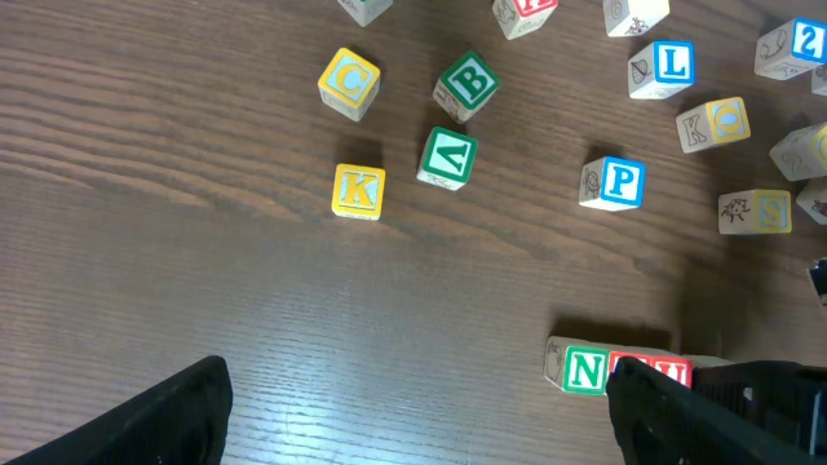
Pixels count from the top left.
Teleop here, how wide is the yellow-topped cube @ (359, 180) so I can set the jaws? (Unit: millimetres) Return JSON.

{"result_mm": 31}

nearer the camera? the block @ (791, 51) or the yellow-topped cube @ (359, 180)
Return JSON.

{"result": "yellow-topped cube"}

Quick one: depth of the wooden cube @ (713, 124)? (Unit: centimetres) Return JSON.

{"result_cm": 28.9}

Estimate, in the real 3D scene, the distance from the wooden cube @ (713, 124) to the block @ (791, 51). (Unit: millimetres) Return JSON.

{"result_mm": 86}

